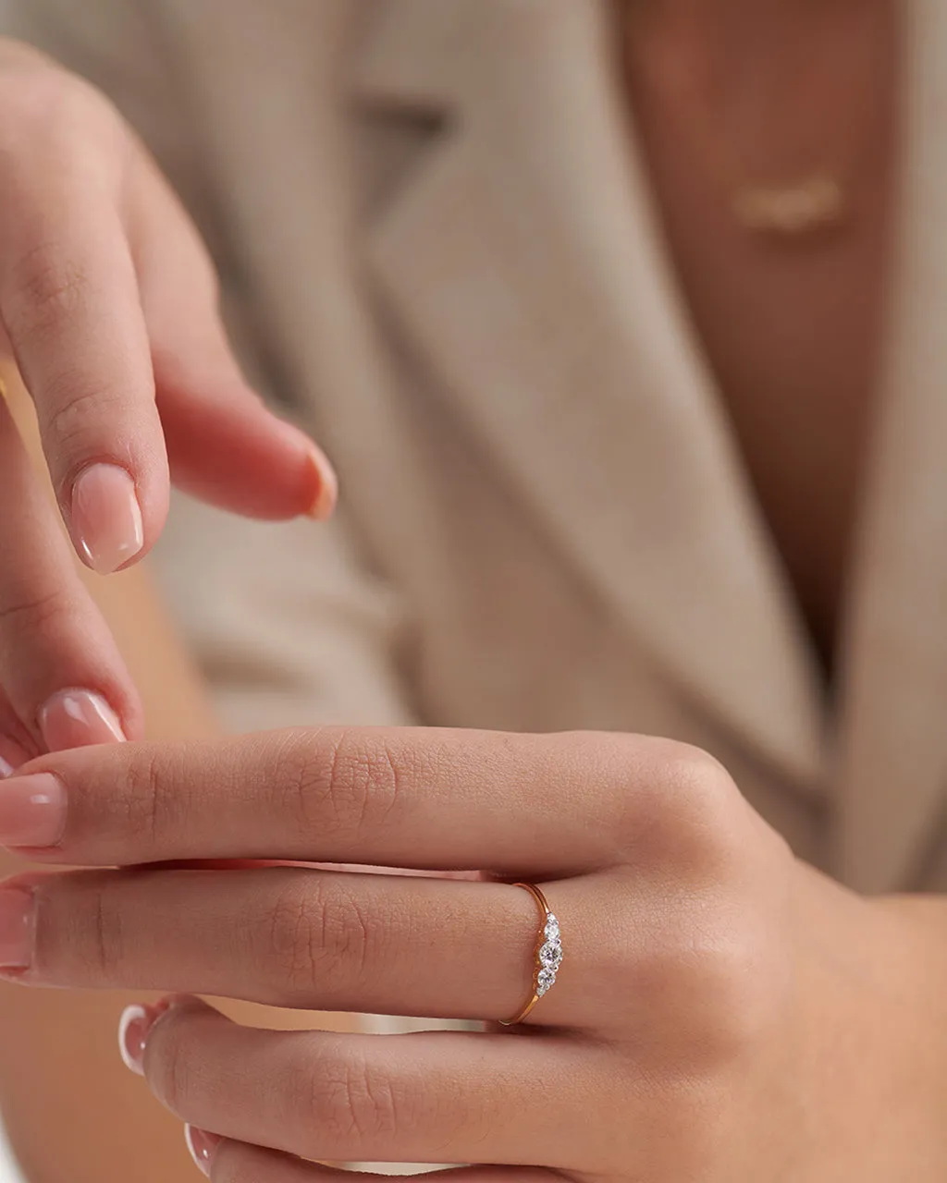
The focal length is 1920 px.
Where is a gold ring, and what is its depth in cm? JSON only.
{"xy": [541, 955], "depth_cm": 22.9}
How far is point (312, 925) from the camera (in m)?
0.228
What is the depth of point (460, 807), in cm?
23.2
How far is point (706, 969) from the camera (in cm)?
23.6
